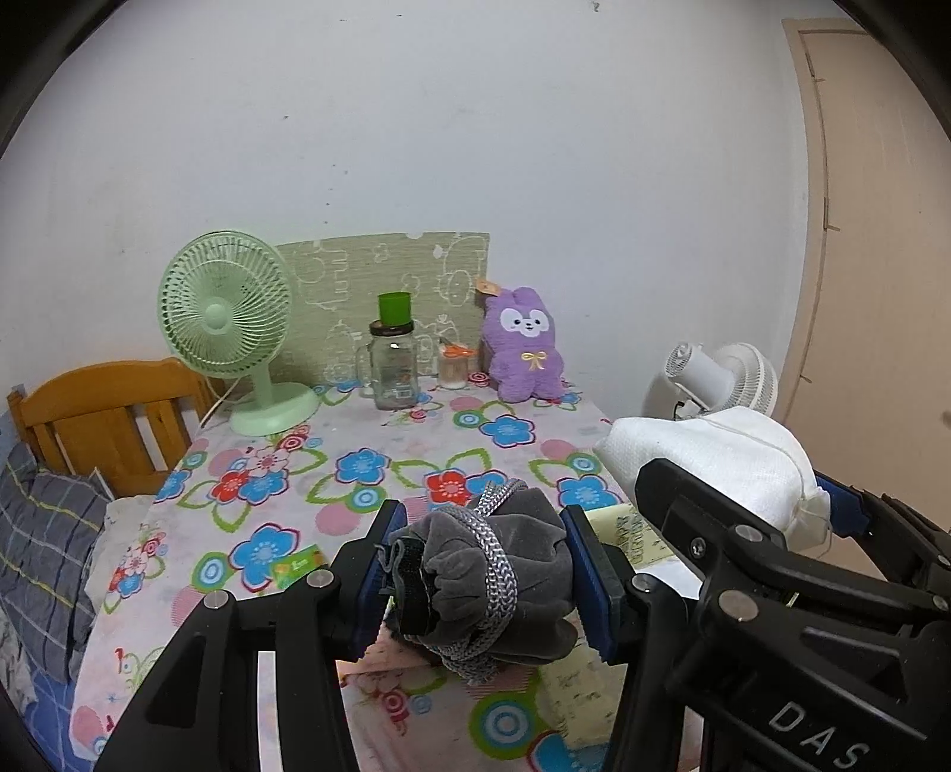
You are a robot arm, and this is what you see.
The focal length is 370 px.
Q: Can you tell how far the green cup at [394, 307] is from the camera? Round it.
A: 54 centimeters or so.
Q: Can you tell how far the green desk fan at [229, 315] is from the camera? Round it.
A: 39 centimeters or so.
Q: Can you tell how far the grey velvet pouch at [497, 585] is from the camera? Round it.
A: 8 centimeters or so.
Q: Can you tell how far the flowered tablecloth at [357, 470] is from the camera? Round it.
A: 46 centimeters or so.
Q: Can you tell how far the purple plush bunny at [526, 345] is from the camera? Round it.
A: 63 centimeters or so.
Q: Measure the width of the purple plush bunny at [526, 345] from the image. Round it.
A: roughly 12 centimeters
